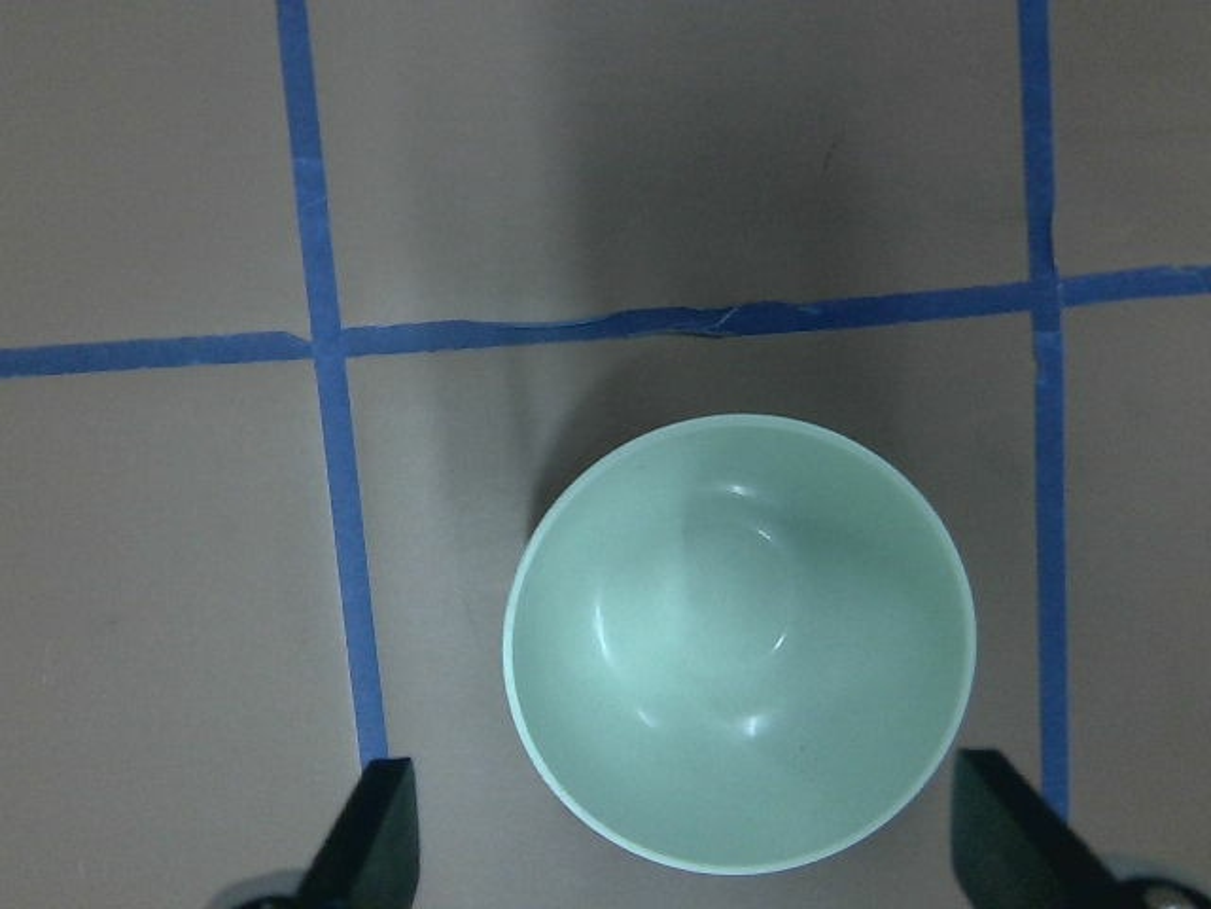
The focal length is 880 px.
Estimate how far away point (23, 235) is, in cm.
28.4
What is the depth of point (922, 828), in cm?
31.7
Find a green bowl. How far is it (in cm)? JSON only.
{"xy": [742, 620], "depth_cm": 30.1}
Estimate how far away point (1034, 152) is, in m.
0.288
